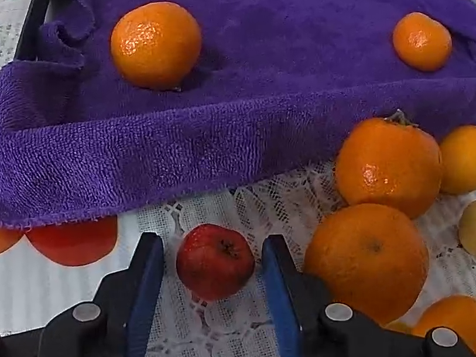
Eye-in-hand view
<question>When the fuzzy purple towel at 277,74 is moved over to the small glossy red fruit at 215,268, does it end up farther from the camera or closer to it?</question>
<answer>Closer</answer>
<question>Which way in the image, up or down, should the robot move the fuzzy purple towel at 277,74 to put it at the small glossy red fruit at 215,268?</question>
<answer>Down</answer>
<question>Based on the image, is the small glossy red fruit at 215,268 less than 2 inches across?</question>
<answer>Yes</answer>
